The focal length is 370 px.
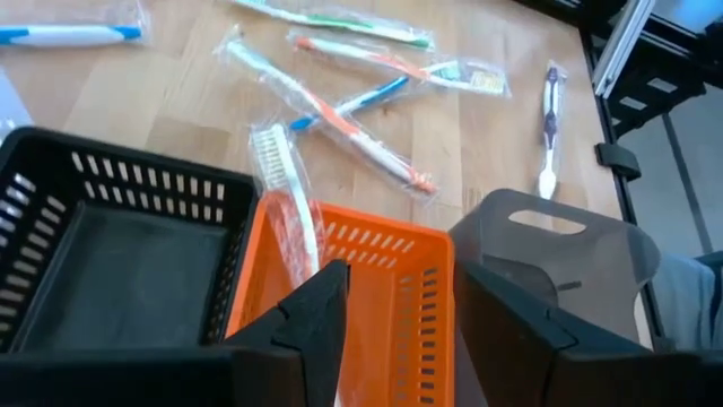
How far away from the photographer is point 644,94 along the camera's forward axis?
21.22 inches

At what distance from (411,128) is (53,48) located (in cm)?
25.6

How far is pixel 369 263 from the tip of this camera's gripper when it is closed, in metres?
0.14

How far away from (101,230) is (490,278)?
0.701 ft

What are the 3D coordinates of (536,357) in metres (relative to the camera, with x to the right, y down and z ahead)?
(0.030, 0.026, 0.064)

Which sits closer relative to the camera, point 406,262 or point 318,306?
point 318,306

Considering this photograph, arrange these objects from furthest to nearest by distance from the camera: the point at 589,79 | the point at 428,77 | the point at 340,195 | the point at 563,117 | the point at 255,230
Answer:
the point at 589,79, the point at 563,117, the point at 428,77, the point at 340,195, the point at 255,230

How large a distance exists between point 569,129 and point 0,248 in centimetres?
45.0

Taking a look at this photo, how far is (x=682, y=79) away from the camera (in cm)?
51.4

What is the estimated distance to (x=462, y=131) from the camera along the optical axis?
1.079ft

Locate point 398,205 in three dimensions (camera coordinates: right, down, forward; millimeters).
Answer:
(25, -2, 277)

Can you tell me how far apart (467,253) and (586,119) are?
11.83 inches

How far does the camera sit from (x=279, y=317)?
7.0 centimetres

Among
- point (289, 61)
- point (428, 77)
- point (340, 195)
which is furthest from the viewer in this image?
point (428, 77)

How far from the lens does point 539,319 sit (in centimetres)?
6.8

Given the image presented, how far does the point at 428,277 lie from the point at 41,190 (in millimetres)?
207

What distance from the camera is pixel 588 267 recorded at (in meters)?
0.27

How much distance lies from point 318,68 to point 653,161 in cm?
212.4

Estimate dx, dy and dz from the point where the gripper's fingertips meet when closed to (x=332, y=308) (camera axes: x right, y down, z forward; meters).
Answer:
(-0.017, 0.003, -0.031)

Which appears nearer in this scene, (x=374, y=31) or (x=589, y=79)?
(x=374, y=31)

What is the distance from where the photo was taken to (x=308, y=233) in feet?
0.59

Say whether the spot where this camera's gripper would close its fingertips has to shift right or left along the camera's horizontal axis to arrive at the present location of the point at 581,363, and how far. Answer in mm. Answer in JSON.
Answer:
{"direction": "right", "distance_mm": 21}

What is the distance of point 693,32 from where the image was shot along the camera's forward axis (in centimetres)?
52.2

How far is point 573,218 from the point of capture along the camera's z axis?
0.23 meters

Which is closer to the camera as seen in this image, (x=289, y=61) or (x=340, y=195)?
(x=340, y=195)

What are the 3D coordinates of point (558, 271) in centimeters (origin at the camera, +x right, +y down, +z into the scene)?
(15.3, 5.1, 28.7)

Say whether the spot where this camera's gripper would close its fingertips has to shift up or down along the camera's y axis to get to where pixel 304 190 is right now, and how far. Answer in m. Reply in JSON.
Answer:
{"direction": "up", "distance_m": 0.027}
